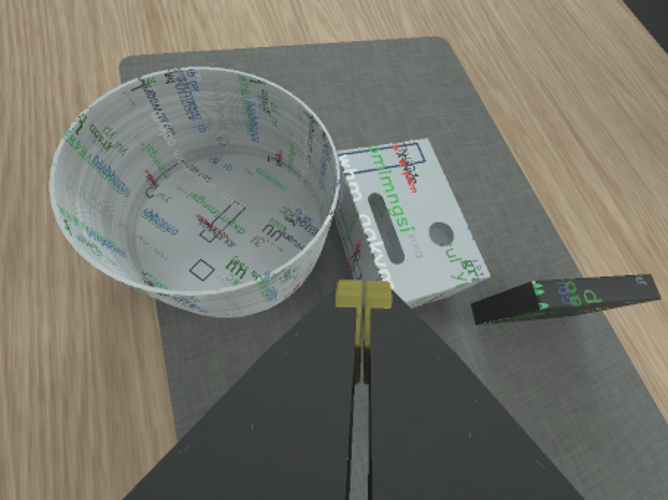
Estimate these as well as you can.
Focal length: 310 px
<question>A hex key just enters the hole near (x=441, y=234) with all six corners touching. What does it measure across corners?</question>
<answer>0.5 inches</answer>
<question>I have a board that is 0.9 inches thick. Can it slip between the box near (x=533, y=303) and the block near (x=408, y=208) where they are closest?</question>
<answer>no</answer>
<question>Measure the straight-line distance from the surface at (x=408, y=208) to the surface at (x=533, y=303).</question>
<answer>2.8 inches</answer>
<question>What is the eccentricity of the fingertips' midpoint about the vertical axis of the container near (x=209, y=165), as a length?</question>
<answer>3.0 inches</answer>
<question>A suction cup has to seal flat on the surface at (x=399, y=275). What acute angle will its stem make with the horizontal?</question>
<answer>90 degrees</answer>
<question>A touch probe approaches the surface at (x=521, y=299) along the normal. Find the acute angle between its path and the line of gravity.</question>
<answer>90 degrees</answer>
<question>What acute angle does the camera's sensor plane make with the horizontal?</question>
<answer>22 degrees</answer>
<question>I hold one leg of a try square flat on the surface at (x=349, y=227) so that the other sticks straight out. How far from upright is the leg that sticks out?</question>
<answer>90 degrees</answer>
